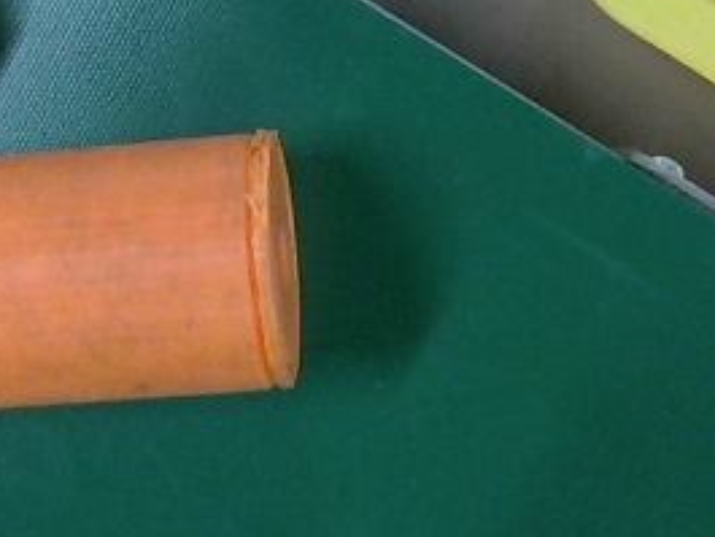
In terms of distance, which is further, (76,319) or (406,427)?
(406,427)

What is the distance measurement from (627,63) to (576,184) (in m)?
0.08

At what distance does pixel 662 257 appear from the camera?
239 millimetres

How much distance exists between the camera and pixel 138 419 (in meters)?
0.24

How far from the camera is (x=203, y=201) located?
0.20m

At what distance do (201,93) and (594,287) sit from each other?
3.27 inches

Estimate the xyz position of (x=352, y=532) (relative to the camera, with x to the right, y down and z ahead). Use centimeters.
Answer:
(-0.1, 5.1, 24.5)

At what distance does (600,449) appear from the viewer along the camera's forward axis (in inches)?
9.54

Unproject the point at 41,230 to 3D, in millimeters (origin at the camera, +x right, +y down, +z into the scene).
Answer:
(-52, -6, 202)

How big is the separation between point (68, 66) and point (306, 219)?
0.06 m

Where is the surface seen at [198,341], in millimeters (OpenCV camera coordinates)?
(-26, 12, 202)

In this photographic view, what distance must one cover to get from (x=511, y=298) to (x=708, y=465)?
48mm

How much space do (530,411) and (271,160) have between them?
0.07 m

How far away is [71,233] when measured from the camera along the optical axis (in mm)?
201

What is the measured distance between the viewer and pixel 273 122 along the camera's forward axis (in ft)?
0.79

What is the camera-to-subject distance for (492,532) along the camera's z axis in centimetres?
24.4

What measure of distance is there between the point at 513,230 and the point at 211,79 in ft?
0.21

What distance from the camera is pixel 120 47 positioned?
0.24m

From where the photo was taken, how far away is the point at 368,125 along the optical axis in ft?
0.78

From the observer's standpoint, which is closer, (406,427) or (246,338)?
(246,338)
